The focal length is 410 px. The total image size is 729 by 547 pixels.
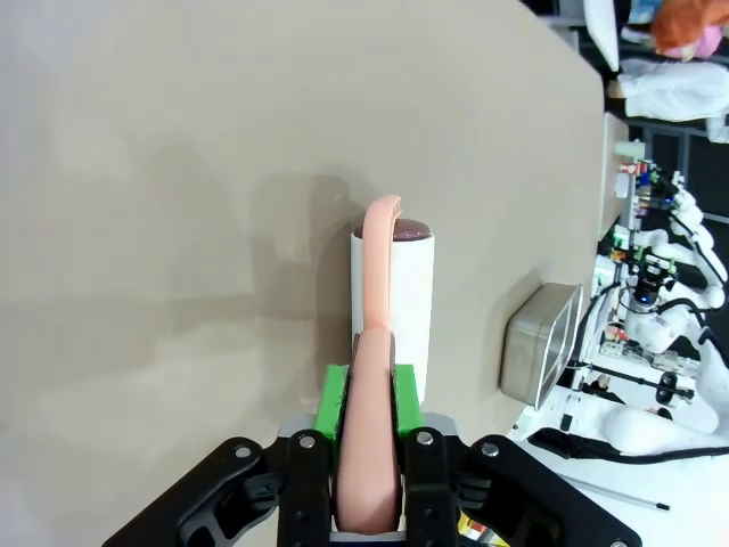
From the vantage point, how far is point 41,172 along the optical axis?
10.4cm

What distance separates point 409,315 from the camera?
21.3cm

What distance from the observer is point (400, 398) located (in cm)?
12.9

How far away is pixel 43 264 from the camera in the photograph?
4.38 inches

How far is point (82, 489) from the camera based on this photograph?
5.10 inches

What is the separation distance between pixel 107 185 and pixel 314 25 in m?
0.125

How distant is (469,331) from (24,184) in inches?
14.24

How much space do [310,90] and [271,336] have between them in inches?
4.81

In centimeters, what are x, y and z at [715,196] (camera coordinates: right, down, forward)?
(377.9, -89.4, 321.0)

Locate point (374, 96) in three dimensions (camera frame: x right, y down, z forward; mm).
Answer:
(6, -104, 220)

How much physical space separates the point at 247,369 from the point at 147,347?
0.055 meters

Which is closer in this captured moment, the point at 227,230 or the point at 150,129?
the point at 150,129

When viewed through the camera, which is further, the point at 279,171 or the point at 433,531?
the point at 279,171

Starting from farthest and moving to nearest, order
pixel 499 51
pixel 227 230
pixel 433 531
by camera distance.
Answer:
pixel 499 51 > pixel 227 230 > pixel 433 531

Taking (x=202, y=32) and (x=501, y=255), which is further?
(x=501, y=255)

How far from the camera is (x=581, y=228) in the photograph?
74.1cm

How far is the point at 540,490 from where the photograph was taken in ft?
0.275

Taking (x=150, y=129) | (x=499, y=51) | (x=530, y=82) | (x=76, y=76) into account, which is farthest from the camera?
(x=530, y=82)

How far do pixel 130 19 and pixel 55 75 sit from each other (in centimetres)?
3.5

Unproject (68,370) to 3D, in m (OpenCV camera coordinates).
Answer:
(-0.109, 0.034, 0.123)

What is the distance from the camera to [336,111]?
0.201 m

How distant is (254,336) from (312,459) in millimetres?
101

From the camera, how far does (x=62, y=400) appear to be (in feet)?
0.400
